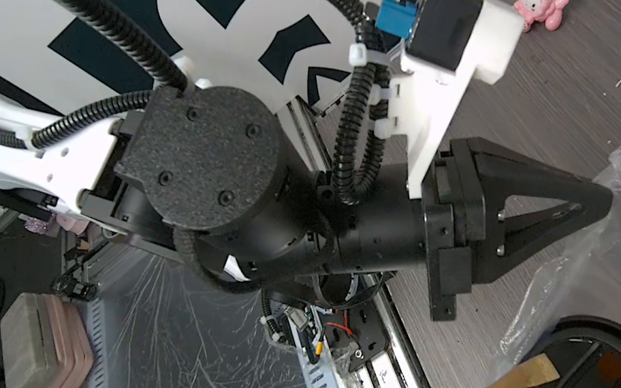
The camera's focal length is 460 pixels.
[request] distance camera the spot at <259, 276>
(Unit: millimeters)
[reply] 234
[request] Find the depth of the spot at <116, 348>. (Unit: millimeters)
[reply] 780
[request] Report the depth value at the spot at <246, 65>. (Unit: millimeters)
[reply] 694
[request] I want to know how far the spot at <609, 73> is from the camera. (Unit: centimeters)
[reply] 46.1
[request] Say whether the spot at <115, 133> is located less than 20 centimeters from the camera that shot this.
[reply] no
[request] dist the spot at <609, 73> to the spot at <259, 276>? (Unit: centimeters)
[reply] 45.0
